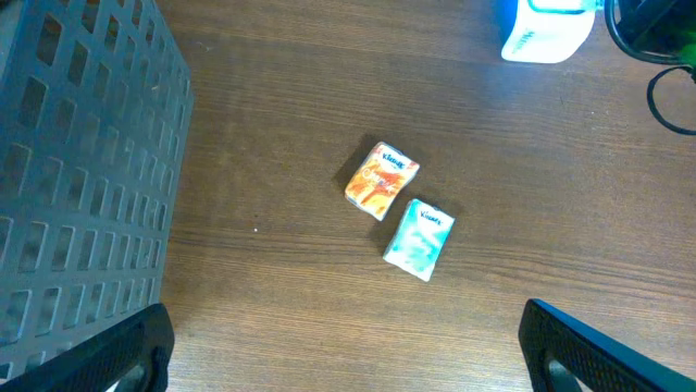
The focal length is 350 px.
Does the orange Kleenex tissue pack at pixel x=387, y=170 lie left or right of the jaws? For the orange Kleenex tissue pack at pixel x=387, y=170, it's right.
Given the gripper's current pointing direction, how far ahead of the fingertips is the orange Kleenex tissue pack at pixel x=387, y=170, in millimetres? Still 301 millimetres.
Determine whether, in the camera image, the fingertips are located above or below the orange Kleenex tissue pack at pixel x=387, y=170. The fingertips appear below the orange Kleenex tissue pack at pixel x=387, y=170 in the camera image.
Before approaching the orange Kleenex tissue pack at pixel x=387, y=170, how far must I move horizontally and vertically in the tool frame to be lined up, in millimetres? In gripper coordinates, pointing the fingers straight at the orange Kleenex tissue pack at pixel x=387, y=170 calls for a shift of 44 millimetres right and 76 millimetres down.
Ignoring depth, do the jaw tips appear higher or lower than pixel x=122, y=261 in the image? The jaw tips are lower in the image.
